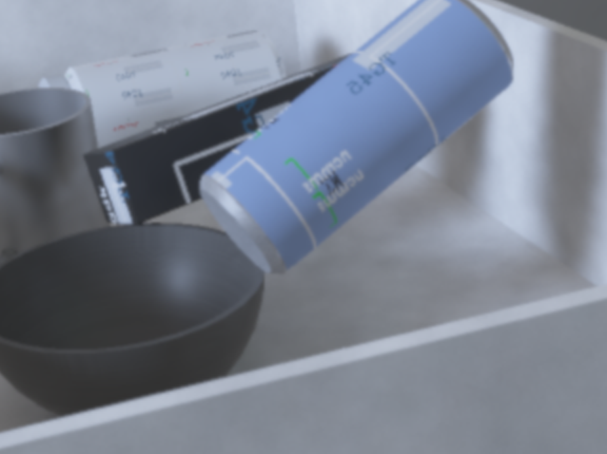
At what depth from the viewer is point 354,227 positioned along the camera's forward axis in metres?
0.764

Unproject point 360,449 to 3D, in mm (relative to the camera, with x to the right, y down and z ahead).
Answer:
(15, 62, 392)

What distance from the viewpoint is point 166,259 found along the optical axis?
650mm

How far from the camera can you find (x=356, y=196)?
1.877 feet

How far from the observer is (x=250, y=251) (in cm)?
58.4

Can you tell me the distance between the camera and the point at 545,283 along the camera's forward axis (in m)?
0.681

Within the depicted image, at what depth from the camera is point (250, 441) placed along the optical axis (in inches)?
14.89

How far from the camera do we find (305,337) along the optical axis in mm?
649

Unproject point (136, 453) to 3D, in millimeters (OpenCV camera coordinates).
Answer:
(-44, 60, 367)

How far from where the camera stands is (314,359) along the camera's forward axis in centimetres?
38.3
